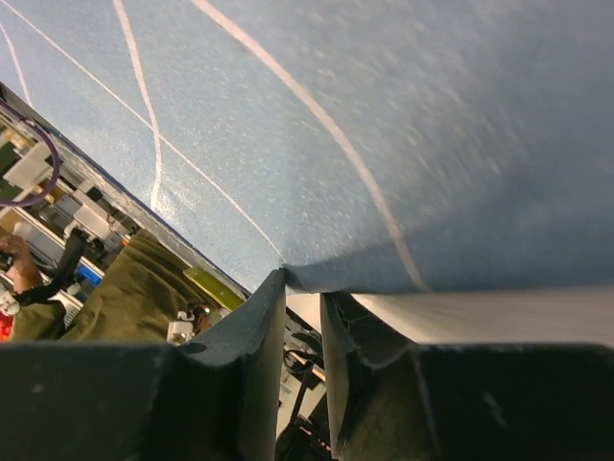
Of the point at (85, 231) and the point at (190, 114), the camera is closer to the point at (190, 114).
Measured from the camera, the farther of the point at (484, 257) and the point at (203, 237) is the point at (203, 237).
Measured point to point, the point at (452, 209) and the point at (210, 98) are 2.4 inches apart.
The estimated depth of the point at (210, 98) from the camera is 3.6 inches.
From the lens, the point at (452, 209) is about 2.6 inches away.
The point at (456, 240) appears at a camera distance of 2.9 inches.
